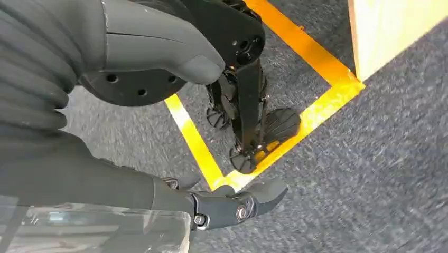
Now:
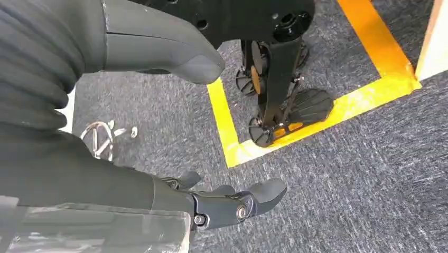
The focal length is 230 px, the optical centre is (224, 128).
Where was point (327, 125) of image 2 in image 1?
[301, 137]
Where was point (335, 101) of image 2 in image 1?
[300, 115]
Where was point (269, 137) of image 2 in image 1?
[251, 162]
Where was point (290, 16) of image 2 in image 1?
[246, 43]
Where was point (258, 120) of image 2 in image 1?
[237, 148]
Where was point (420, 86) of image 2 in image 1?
[364, 86]
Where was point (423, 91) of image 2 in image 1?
[368, 90]
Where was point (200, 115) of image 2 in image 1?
[179, 160]
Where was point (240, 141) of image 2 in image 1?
[225, 174]
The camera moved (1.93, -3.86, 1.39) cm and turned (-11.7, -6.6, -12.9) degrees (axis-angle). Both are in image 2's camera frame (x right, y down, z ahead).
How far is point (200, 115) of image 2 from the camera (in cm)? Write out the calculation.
In image 1: (179, 160)
Lens distortion: small
Without the rotation = (179, 160) rotated by (11.7, 6.6, 12.9) degrees = (205, 105)
Shift in y = 105 - 115 = -10 px
Pixels from centre = 105 - 128 = -23 px
Depth = (focal length · move down - pixels from centre · move ahead) / shift = (230 · (-3.86) - (-23) · 1.39) / (-10) = (-887.8 - (-31.97)) / (-10) = -855.83 / (-10) = 85.6 cm
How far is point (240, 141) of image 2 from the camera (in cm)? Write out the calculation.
In image 1: (225, 174)
Lens distortion: small
Without the rotation = (225, 174) rotated by (11.7, 6.6, 12.9) degrees = (246, 129)
Shift in y = 129 - 141 = -12 px
Pixels from centre = 129 - 128 = 1 px
Depth = (focal length · move down - pixels from centre · move ahead) / shift = (230 · (-3.86) - 1 · 1.39) / (-12) = (-887.8 - 1.39) / (-12) = -889.19 / (-12) = 74.1 cm
